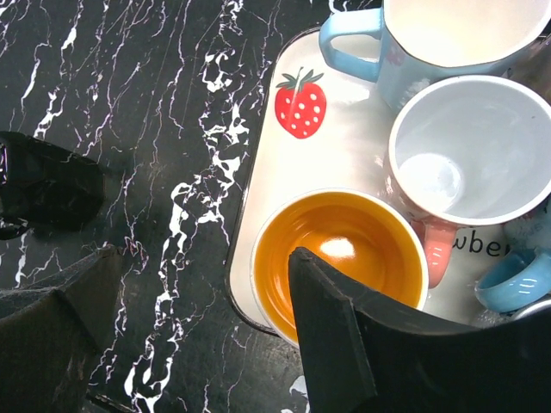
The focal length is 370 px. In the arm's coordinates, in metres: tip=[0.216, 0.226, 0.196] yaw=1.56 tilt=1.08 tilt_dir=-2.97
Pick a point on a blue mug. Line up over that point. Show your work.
Blue mug: pixel (544, 260)
Going straight down, the gripper lands at: (279, 266)
Error right in the image: about 0.153 m
Error up in the image: about -0.002 m
Image right, in the arm's axes = (cos(yaw), sin(yaw)) = (cos(1.56), sin(1.56)) = (0.011, 1.000)
Image up, in the arm's axes = (-sin(yaw), cos(yaw)) = (-1.000, 0.011)
Move = error right * image right + error up * image up = 0.153 * (0.011, 1.000) + (-0.002) * (-1.000, 0.011) = (0.004, 0.153) m
Target = tip + move = (0.216, 0.226) + (0.004, 0.153) = (0.220, 0.379) m
Length of the move = sqrt(0.004^2 + 0.153^2) = 0.153 m
Already lined up (within 0.02 m)? 0.153 >= 0.02, so no
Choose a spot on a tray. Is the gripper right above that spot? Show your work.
Tray: pixel (308, 158)
Going straight down, the gripper lands at: (279, 266)
Error right in the image: about 0.029 m
Error up in the image: about 0.090 m
Image right, in the arm's axes = (cos(yaw), sin(yaw)) = (cos(1.56), sin(1.56)) = (0.011, 1.000)
Image up, in the arm's axes = (-sin(yaw), cos(yaw)) = (-1.000, 0.011)
Move = error right * image right + error up * image up = 0.029 * (0.011, 1.000) + 0.090 * (-1.000, 0.011) = (-0.090, 0.030) m
Target = tip + move = (0.216, 0.226) + (-0.090, 0.030) = (0.126, 0.256) m
Length of the move = sqrt((-0.090)^2 + 0.030^2) = 0.095 m
Lined up (within 0.02 m)? 0.095 >= 0.02, so no
